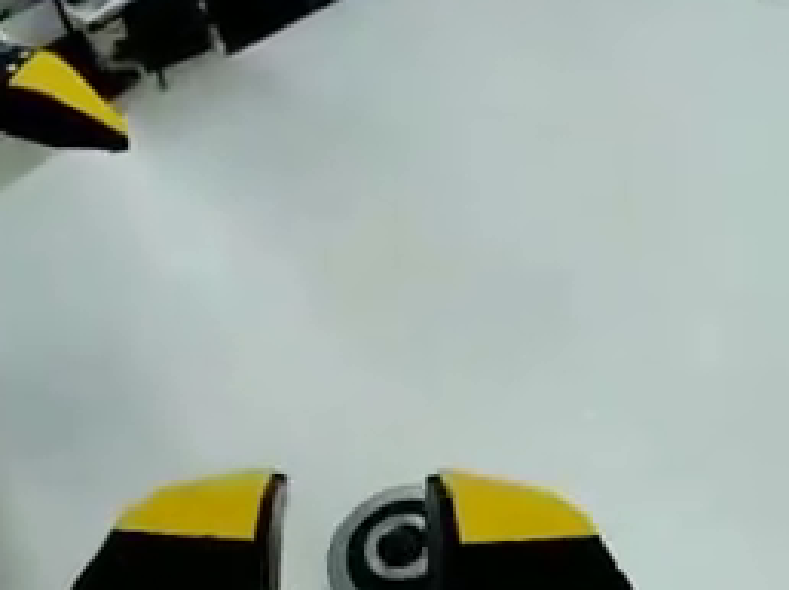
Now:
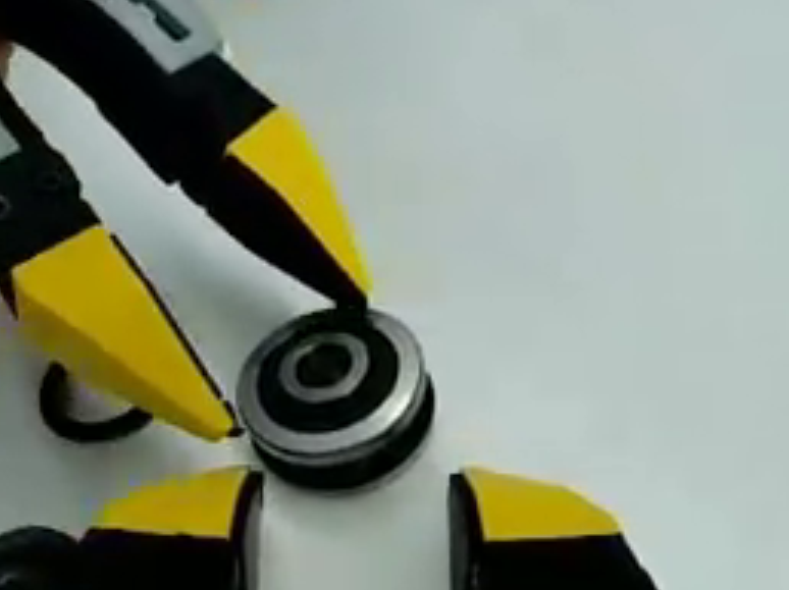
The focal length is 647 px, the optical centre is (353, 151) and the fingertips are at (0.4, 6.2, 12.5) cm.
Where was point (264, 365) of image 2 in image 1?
[351, 542]
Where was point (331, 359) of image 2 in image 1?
[406, 539]
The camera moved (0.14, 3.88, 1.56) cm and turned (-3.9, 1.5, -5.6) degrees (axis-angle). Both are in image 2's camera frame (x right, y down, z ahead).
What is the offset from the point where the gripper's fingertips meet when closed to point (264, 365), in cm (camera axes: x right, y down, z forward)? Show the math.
Same point in image 1: (351, 542)
Lens distortion: too large to triangulate
Depth ≈ 13.7 cm
Right of the camera ≈ -2.0 cm
Down from the camera ≈ 4.7 cm
From the fingertips = (right, down, depth) − fingertips = (-2.0, 4.7, 13.7) − (0.4, 6.2, 12.5) = (-2.4, -1.5, 1.2) cm
Is that point where the fingertips would close? maybe
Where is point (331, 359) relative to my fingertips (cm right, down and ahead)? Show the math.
Same point in image 1: (406, 539)
Lens distortion: too large to triangulate
Depth ≈ 13.6 cm
Right of the camera = (x − centre x) × depth ÷ focal length = (331 − 353) × 13.6 ÷ 647 = -0.5 cm
Down from the camera = (y − centre y) × depth ÷ focal length = (359 − 151) × 13.6 ÷ 647 = 4.4 cm
From the fingertips = (right, down, depth) − fingertips = (-0.5, 4.4, 13.6) − (0.4, 6.2, 12.5) = (-0.9, -1.8, 1.1) cm
Is that point where the fingertips would close? maybe
